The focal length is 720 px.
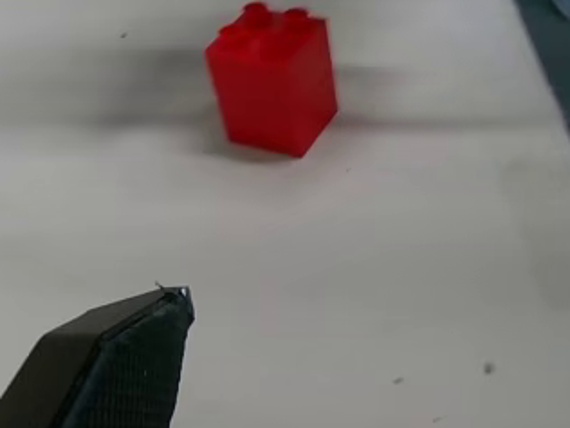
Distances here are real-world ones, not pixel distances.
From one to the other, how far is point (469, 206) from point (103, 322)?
0.571 feet

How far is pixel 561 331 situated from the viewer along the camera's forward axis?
0.631 ft

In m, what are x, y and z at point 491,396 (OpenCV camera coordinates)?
(0.054, 0.048, 0.181)

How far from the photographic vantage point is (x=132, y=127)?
0.300 metres

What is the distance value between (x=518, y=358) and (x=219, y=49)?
143 millimetres

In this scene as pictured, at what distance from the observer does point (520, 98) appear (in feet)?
0.898

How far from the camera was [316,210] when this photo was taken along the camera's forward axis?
247 mm

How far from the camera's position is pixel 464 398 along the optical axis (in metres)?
0.182

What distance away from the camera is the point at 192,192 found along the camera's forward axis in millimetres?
265

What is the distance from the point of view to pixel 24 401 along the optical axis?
0.070 meters

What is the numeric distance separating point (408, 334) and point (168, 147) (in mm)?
132

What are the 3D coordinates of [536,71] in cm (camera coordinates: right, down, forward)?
(10.2, -5.8, 28.5)

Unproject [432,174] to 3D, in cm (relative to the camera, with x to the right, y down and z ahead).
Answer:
(5.2, -1.4, 25.1)

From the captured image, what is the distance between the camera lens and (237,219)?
25.1 centimetres

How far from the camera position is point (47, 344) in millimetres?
79

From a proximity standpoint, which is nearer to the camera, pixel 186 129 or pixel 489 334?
pixel 489 334

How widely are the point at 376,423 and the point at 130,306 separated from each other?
0.345ft

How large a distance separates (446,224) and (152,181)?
111mm

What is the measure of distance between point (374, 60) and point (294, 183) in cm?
8.1
